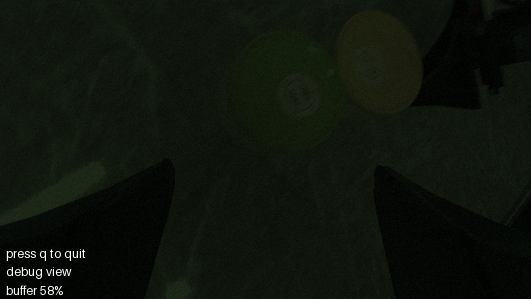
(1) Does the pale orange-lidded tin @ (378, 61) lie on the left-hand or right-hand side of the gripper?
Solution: right
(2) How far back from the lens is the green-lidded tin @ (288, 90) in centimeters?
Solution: 33.3cm
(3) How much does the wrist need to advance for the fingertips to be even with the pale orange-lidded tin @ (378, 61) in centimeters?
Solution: 21.7cm
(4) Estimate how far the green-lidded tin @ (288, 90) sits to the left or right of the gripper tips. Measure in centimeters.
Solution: 0.5cm right
